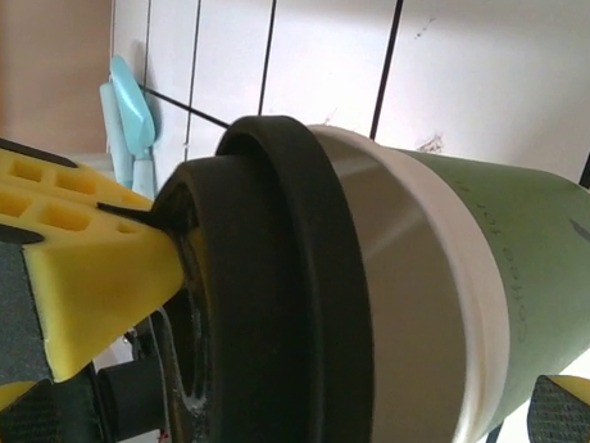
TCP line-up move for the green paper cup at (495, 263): 3.9 cm right / 2.2 cm up.
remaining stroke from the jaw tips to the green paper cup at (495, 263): 1.4 cm.
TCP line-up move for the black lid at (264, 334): 0.4 cm left / 2.3 cm up.
